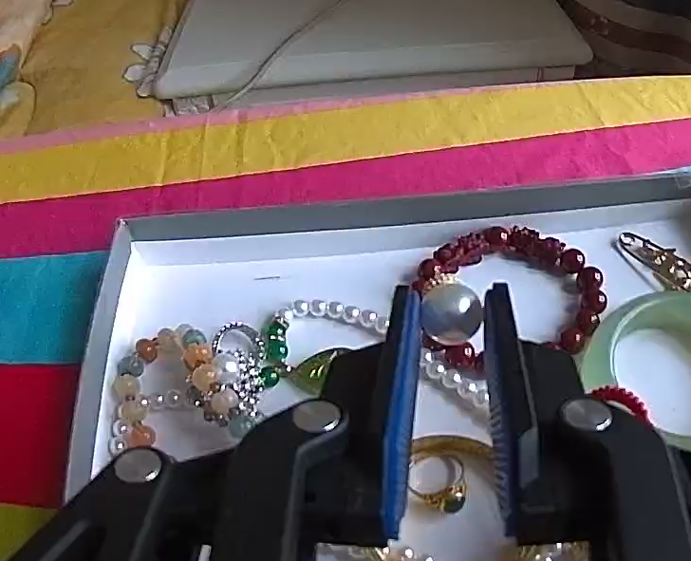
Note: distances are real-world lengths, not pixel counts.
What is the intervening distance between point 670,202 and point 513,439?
22.7 cm

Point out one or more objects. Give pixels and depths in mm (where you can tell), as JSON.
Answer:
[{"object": "dark red bead bracelet", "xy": [550, 257]}, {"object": "pearl earring", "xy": [452, 311], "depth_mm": 125}, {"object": "striped bedspread", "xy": [359, 129], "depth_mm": 324}, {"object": "white pearl strand", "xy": [351, 319]}]

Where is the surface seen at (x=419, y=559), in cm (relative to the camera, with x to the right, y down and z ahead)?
(2.0, 9.5, 18.1)

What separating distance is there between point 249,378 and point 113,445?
6.2cm

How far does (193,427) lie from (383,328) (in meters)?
0.087

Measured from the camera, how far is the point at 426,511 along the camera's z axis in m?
0.196

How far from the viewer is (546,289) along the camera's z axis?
0.248 m

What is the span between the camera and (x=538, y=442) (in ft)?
0.263

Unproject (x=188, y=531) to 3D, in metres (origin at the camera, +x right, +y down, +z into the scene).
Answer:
(-0.024, 0.038, 0.080)

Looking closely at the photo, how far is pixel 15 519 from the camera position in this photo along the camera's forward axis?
0.658ft

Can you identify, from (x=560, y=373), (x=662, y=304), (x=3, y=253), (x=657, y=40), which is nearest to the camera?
(x=560, y=373)

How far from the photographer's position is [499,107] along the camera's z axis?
0.329m

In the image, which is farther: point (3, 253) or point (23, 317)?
point (3, 253)

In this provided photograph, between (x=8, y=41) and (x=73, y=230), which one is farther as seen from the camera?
(x=8, y=41)

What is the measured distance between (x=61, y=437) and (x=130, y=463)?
174 mm

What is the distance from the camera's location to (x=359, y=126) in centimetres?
32.5

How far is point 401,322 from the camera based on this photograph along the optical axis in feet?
0.362

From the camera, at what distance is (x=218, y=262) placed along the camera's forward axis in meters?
0.260
